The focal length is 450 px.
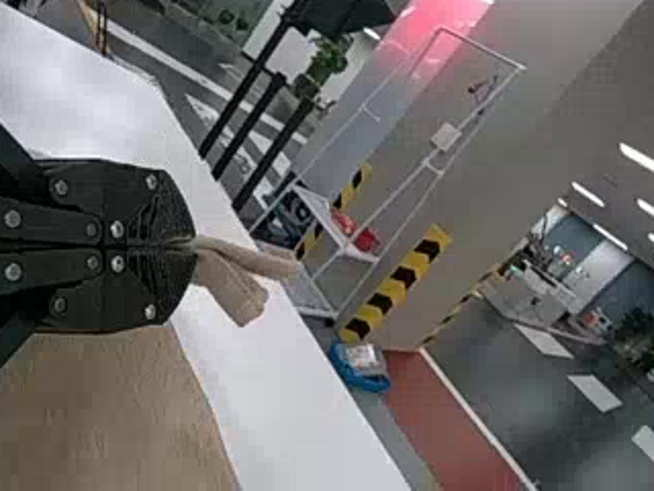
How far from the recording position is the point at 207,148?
2.279m

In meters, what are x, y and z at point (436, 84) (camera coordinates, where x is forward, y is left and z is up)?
(2.385, -0.597, 0.875)

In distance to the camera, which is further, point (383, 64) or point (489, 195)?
point (383, 64)

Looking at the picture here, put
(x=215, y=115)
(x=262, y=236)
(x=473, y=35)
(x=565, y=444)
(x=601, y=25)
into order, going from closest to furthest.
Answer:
(x=601, y=25)
(x=473, y=35)
(x=262, y=236)
(x=565, y=444)
(x=215, y=115)

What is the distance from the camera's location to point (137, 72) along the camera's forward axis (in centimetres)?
408.6

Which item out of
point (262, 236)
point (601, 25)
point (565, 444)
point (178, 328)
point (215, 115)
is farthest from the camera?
point (215, 115)

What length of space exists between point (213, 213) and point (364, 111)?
2137 mm

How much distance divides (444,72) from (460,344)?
237.5cm

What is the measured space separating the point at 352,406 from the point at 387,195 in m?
2.085

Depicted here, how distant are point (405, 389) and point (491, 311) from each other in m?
3.921

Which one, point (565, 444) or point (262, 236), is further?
point (565, 444)

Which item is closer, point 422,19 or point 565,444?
point 422,19

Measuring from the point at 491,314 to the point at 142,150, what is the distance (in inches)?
231.51

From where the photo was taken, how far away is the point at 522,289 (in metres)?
6.409

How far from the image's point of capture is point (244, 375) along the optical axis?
15.09 inches

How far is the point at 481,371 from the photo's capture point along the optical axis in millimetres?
3593

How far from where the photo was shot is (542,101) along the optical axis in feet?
6.486

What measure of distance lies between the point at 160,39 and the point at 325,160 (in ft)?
15.578

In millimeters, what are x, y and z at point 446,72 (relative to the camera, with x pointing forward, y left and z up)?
(2355, -645, 931)

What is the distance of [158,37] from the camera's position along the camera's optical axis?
619.6cm

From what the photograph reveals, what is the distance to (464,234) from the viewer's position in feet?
7.458

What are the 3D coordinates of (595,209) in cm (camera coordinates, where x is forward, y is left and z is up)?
(1010.0, -630.4, 84.1)

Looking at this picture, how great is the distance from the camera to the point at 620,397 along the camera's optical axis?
700.3cm
